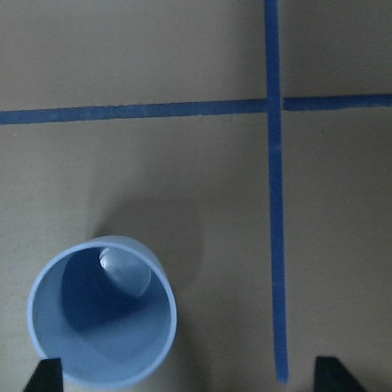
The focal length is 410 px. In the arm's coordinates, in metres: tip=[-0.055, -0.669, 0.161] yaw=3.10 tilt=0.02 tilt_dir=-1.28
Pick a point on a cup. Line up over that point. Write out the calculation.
Cup: pixel (104, 310)
Spot straight below the gripper: (176, 271)
Gap right in the picture ≈ -0.054 m
Gap up in the picture ≈ -0.026 m
Picture right, in the arm's axes = (cos(yaw), sin(yaw)) = (cos(3.10), sin(3.10)) = (-0.999, 0.042)
Picture up, in the arm's axes = (-sin(yaw), cos(yaw)) = (-0.042, -0.999)
Move = gap right × picture right + gap up × picture up = -0.054 × (-0.999, 0.042) + (-0.026) × (-0.042, -0.999) = (0.055, 0.024) m
Target = tip + move = (-0.055, -0.669) + (0.055, 0.024) = (0.000, -0.645) m
Length of the move = √(0.055² + 0.024²) = 0.060 m
Already lined up (within 0.02 m)? 0.060 ≥ 0.02, so no
